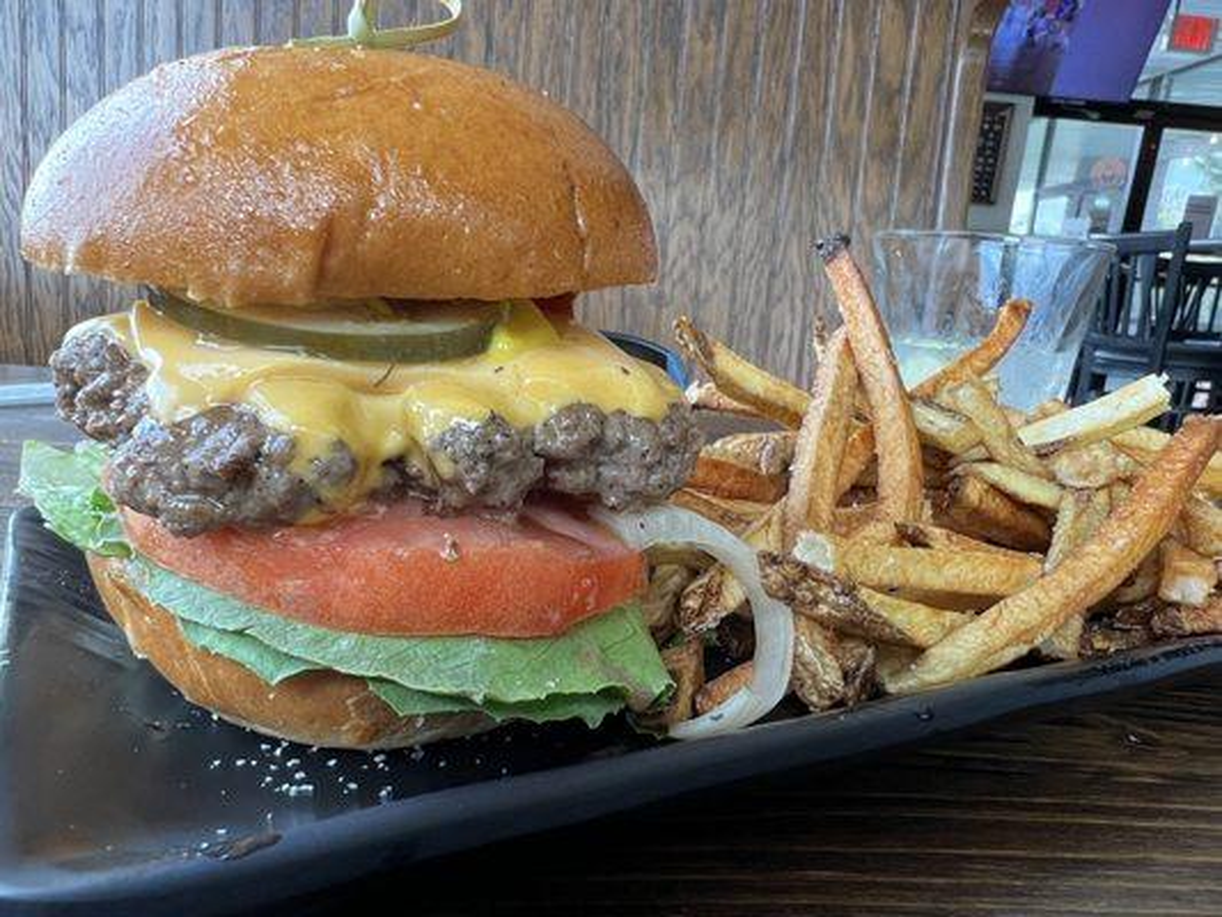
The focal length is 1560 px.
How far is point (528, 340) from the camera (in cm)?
29.0
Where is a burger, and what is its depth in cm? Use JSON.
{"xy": [358, 393], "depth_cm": 27.4}
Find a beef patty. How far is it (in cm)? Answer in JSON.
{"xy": [280, 491], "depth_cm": 26.3}
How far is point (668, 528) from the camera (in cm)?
29.2
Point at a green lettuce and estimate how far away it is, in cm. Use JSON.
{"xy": [384, 663], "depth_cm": 27.0}
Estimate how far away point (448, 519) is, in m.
0.28
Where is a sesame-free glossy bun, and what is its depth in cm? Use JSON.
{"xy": [338, 186], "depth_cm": 26.7}
